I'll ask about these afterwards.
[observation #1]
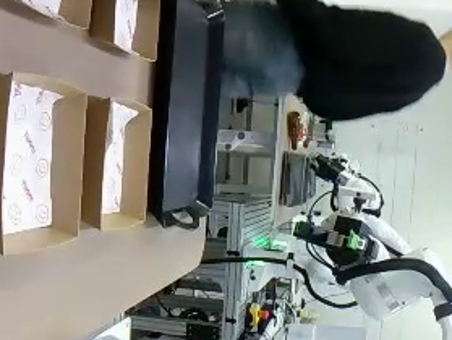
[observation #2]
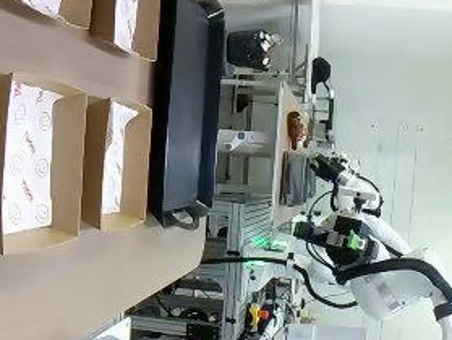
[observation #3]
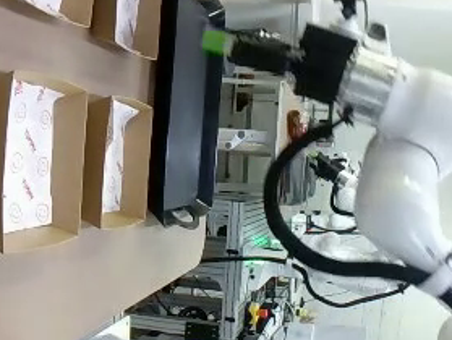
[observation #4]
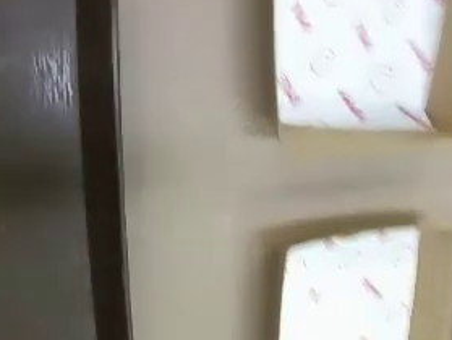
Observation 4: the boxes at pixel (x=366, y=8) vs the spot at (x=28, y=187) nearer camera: the spot at (x=28, y=187)
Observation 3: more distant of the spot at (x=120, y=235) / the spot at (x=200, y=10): the spot at (x=200, y=10)
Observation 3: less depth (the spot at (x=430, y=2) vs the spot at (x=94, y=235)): the spot at (x=94, y=235)
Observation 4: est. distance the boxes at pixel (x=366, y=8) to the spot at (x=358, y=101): 2.3 inches
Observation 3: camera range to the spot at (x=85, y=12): 22.9 inches
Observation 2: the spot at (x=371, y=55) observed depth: 186.6 inches
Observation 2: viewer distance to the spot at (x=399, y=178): 189.2 inches
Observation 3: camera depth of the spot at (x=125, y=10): 27.5 inches
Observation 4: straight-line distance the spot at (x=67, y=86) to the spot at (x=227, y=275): 6.0 inches
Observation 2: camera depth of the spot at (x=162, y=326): 103.1 inches
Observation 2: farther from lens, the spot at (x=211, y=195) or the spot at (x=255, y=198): the spot at (x=255, y=198)
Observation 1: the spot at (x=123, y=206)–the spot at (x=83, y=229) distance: 4.2 inches
